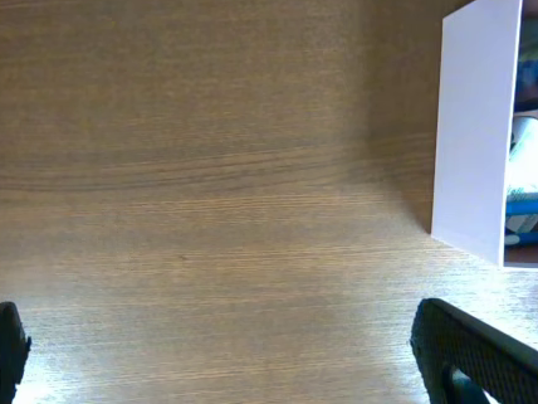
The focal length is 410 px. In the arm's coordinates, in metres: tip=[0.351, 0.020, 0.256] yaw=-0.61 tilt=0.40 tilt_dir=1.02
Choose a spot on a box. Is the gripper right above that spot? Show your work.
Box: at (480, 28)
Spot straight below the gripper: (230, 198)
Error right in the picture ≈ 0.180 m
Error up in the picture ≈ 0.133 m
Picture right, in the arm's axes = (cos(yaw), sin(yaw)) = (cos(-0.61), sin(-0.61)) = (0.820, -0.573)
Picture up, in the arm's axes = (-sin(yaw), cos(yaw)) = (0.573, 0.820)
Move = error right × picture right + error up × picture up = 0.180 × (0.820, -0.573) + 0.133 × (0.573, 0.820) = (0.224, 0.006) m
Goal = tip + move = (0.351, 0.020) + (0.224, 0.006) = (0.575, 0.026) m
Length of the move = √(0.224² + 0.006²) = 0.224 m
Lined up (within 0.02 m)? 0.224 ≥ 0.02, so no
